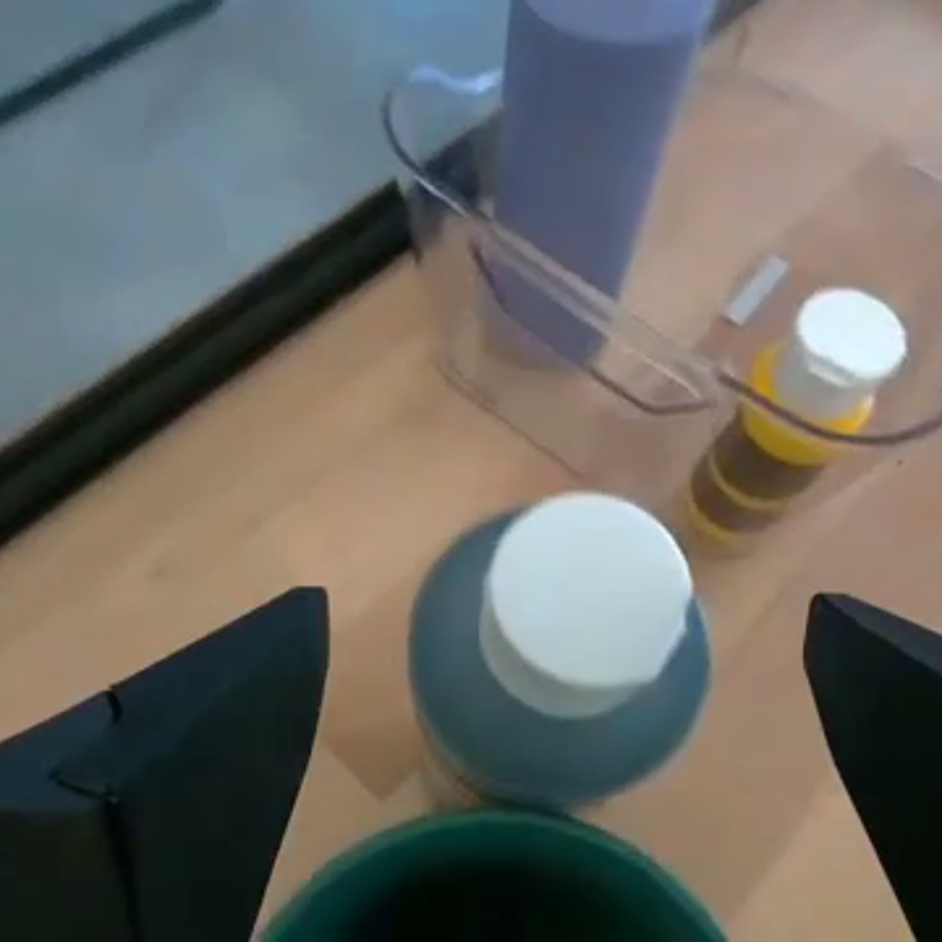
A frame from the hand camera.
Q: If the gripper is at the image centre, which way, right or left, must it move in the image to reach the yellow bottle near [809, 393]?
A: Right
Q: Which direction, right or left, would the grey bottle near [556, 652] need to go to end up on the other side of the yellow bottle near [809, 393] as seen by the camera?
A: Right
